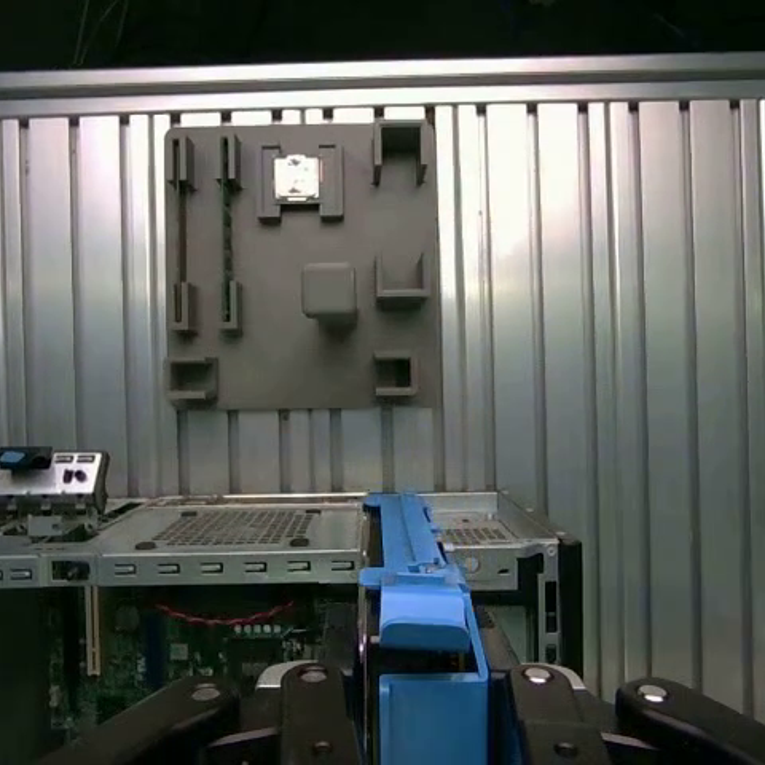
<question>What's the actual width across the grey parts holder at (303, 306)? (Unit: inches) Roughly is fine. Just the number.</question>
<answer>8</answer>
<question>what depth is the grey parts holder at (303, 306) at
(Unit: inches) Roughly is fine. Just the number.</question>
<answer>14</answer>
